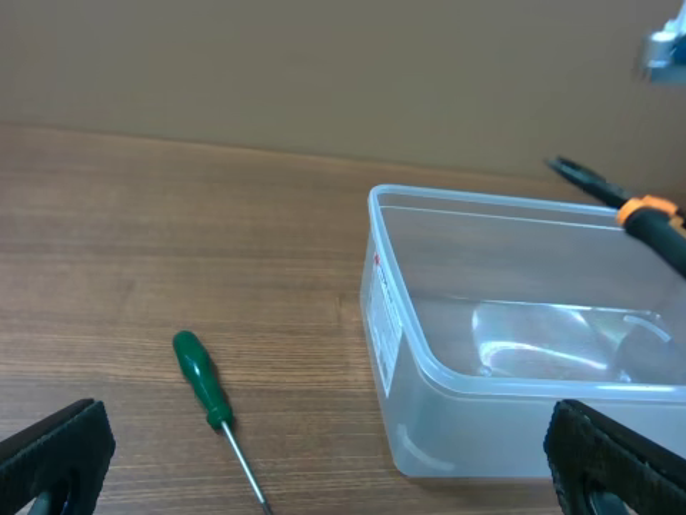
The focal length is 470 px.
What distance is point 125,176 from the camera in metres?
0.480

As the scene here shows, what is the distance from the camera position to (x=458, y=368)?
0.338 metres

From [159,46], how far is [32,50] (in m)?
0.138

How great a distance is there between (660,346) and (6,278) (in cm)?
52.8

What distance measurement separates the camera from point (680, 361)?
1.270 feet

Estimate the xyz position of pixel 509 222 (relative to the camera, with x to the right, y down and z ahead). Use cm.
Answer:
(12.7, -2.7, 35.6)

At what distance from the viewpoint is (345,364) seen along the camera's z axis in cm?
32.4

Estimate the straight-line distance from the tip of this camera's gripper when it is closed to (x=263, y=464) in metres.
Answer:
0.183

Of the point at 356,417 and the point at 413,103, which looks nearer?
the point at 356,417

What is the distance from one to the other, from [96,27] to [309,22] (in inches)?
9.14

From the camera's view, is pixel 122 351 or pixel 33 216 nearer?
pixel 122 351

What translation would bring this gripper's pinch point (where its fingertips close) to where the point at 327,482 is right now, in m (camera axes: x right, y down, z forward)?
(-0.006, 0.089, 0.157)

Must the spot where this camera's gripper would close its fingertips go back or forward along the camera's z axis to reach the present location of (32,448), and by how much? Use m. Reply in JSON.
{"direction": "back", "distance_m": 0.024}

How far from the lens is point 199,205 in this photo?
0.460m

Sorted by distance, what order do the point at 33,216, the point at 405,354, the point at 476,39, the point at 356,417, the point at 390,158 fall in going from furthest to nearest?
the point at 390,158, the point at 476,39, the point at 33,216, the point at 356,417, the point at 405,354

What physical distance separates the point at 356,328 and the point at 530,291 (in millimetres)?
158

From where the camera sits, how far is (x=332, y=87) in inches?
22.23

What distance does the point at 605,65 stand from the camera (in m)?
0.588

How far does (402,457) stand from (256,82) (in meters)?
0.455

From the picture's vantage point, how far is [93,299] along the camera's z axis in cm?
33.2

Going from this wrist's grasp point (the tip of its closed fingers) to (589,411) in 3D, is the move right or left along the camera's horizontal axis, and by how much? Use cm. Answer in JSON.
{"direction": "right", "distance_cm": 4.8}

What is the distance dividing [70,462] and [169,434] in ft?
0.640

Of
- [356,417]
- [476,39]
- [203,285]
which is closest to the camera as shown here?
[356,417]

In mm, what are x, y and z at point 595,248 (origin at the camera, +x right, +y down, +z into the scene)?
(206, -8, 381)

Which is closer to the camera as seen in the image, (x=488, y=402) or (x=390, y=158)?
(x=488, y=402)

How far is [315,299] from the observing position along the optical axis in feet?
1.227

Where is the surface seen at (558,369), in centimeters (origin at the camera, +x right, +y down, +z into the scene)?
(16.3, 8.5, 35.4)
